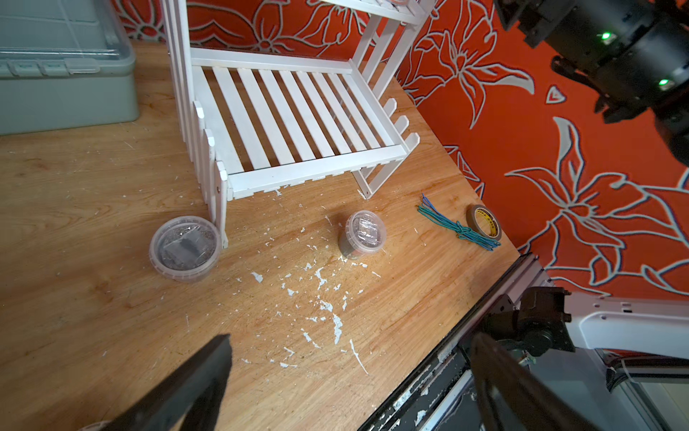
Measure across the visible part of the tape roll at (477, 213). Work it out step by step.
True size ~ 10.8 cm
Opposite edges: (468, 210), (501, 235)
Size in pixels = sqrt((501 - 468)**2 + (235 - 210)**2) = 41 px
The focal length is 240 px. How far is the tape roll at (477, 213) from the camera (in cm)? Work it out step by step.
Depth = focal length * true size / size in pixels = 240 * 10.8 / 41 = 63.2 cm
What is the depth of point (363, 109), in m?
0.428
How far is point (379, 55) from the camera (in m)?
0.408
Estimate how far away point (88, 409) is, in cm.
23.3
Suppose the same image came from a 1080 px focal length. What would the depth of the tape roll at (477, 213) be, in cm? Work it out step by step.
Depth = focal length * true size / size in pixels = 1080 * 10.8 / 41 = 284.5 cm
